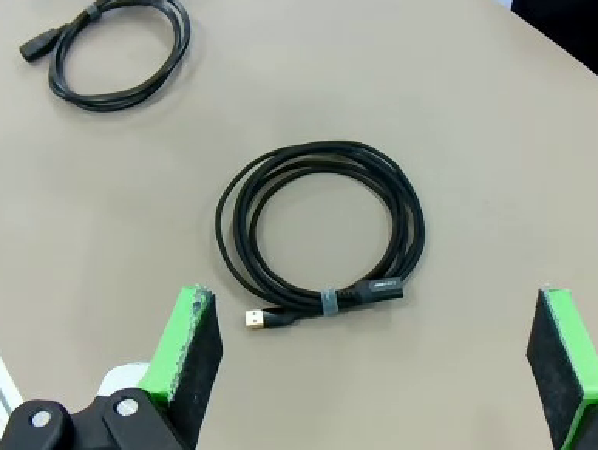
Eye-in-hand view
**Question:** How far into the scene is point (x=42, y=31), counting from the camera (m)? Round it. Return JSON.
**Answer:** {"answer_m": 0.57}

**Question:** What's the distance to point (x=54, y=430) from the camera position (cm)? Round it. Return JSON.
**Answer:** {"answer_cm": 9}

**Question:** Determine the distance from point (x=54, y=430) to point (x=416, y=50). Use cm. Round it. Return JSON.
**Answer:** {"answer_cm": 51}

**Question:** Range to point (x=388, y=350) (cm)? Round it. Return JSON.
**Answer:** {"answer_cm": 39}

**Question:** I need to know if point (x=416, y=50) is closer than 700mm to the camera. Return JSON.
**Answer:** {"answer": true}

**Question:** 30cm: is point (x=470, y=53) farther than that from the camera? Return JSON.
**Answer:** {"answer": true}

